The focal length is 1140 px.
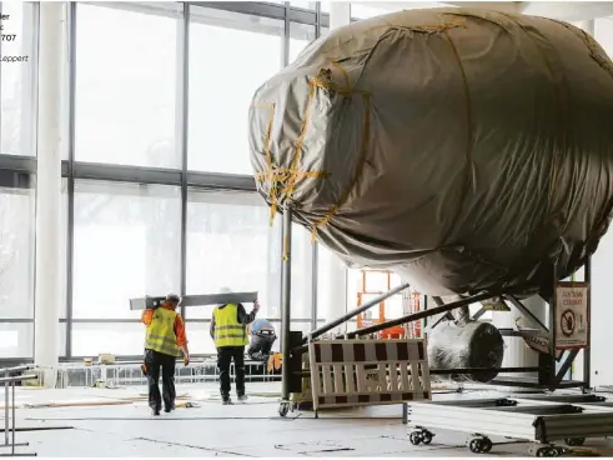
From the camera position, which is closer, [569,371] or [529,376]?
[529,376]

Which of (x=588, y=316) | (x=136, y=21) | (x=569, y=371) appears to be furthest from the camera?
(x=136, y=21)

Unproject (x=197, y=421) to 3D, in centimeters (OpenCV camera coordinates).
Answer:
(-150, 265, 1573)

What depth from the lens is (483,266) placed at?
11.5 metres

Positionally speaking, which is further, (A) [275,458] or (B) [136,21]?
(B) [136,21]

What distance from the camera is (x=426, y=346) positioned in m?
11.6

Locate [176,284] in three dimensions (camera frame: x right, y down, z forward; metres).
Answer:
(-2.98, 1.24, 26.06)

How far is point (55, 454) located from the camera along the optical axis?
39.6 ft

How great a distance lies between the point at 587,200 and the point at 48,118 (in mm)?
13837

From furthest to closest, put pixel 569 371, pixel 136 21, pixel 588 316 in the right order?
pixel 136 21
pixel 569 371
pixel 588 316

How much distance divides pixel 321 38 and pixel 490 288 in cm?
332

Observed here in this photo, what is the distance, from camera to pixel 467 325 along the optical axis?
12463 millimetres

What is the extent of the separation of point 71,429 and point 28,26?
482 inches

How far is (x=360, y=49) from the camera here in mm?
10359

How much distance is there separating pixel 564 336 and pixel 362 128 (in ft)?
12.8

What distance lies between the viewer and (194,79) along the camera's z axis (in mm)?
26701

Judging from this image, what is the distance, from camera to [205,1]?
26829 millimetres

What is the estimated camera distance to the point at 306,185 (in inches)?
396

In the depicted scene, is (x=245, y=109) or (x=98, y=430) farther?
(x=245, y=109)

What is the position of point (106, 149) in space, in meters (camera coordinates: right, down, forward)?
(-4.47, -1.80, 25.41)

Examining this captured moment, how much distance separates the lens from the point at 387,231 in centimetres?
1052

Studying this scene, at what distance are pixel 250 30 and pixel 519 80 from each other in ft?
57.9

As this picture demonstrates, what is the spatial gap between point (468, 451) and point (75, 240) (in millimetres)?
14350
